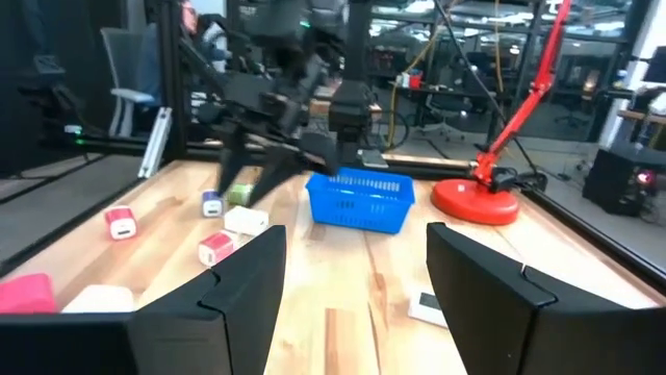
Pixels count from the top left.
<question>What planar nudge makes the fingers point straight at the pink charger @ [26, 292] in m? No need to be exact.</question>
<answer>left by 0.26 m, down by 0.12 m</answer>
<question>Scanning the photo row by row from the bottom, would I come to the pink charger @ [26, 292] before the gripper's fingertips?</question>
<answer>yes</answer>
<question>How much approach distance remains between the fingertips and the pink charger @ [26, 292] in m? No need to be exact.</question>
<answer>about 0.13 m</answer>
